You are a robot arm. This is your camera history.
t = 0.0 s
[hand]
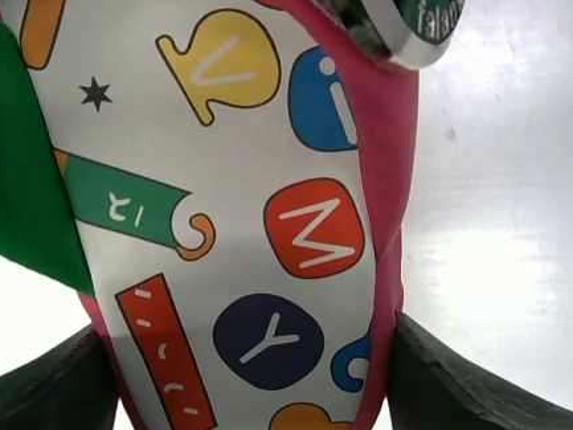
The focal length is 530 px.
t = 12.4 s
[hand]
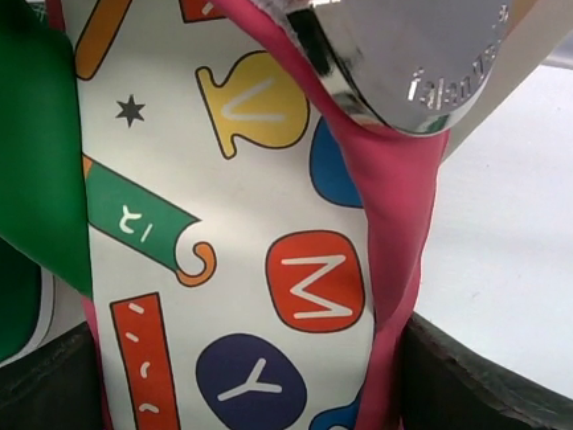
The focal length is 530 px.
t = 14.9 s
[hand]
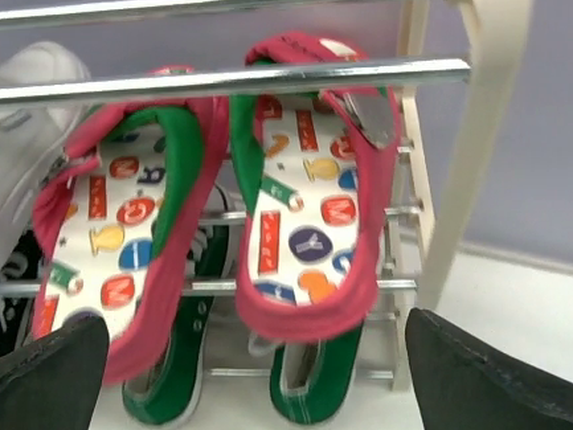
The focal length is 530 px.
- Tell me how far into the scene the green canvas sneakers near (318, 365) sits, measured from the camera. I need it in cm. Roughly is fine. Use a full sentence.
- The camera is separated from the green canvas sneakers near (318, 365) by 40 cm.
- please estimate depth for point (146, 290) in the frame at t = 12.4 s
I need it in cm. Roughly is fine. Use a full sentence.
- The camera sees point (146, 290) in the frame at t = 12.4 s at a depth of 11 cm.
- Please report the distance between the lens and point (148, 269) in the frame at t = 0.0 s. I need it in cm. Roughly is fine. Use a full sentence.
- The image puts point (148, 269) in the frame at t = 0.0 s at a depth of 11 cm.
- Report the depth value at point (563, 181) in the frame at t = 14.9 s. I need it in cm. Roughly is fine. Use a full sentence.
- Point (563, 181) in the frame at t = 14.9 s sits 46 cm from the camera.
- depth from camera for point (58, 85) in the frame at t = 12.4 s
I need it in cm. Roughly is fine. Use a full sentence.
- From the lens, point (58, 85) in the frame at t = 12.4 s is about 10 cm away.
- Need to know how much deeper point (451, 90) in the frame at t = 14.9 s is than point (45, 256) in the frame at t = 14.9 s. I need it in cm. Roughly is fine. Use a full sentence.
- Compared with point (45, 256) in the frame at t = 14.9 s, point (451, 90) in the frame at t = 14.9 s is farther from the lens by 10 cm.
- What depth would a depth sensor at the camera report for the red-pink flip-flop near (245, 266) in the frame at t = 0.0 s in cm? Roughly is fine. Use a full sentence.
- From where the picture was taken, the red-pink flip-flop near (245, 266) in the frame at t = 0.0 s is about 11 cm away.
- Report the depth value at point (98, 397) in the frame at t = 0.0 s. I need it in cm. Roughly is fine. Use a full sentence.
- The z-distance from the camera to point (98, 397) in the frame at t = 0.0 s is 11 cm.
